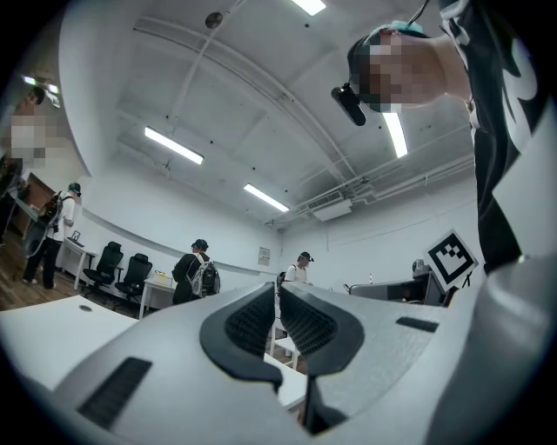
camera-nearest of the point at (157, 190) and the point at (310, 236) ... the point at (157, 190)
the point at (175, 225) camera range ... 2.55 m
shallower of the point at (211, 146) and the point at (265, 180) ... the point at (211, 146)
